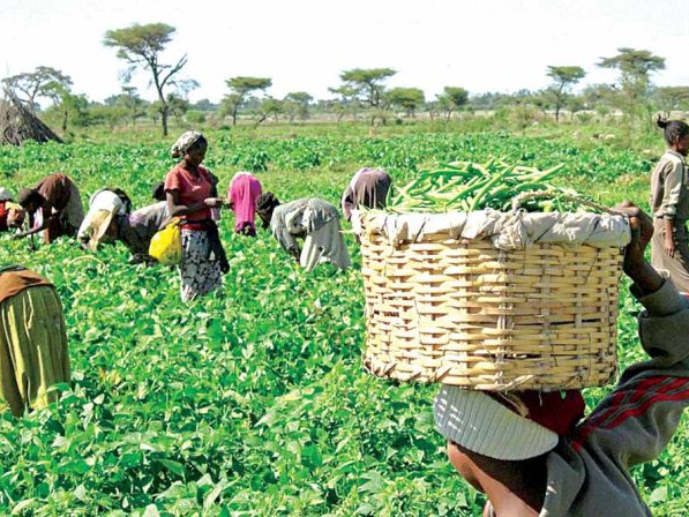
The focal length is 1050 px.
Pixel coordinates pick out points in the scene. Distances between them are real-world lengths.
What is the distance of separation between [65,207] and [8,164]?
15.3 m

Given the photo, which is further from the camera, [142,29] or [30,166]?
[142,29]

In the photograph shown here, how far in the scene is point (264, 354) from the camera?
5.73 meters

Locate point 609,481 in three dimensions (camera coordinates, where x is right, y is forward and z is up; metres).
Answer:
(0.58, 2.28, -0.49)

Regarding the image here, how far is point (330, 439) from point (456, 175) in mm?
2383

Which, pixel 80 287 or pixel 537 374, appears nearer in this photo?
pixel 537 374

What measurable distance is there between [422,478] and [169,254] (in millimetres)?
3757

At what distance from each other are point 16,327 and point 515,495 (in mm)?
3263

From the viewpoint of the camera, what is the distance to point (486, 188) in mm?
2085

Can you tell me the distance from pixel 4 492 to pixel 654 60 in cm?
6474

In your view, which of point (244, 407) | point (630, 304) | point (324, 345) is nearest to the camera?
point (244, 407)

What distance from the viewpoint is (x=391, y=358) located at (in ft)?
7.03

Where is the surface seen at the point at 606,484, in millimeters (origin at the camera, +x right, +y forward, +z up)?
(569, 2257, -490)

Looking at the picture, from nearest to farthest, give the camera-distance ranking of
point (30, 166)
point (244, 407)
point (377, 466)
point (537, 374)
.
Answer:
point (537, 374), point (377, 466), point (244, 407), point (30, 166)

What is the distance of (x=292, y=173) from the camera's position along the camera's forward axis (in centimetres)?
2424

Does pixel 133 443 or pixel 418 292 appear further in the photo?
pixel 133 443

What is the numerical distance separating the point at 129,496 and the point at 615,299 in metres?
2.33

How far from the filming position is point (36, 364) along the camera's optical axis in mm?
5048

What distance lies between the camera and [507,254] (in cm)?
198

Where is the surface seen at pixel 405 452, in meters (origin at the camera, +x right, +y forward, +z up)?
(0.25, 4.19, -0.78)

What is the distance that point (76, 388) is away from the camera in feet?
15.8

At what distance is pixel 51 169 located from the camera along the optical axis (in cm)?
2453

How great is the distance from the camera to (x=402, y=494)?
3.46 m
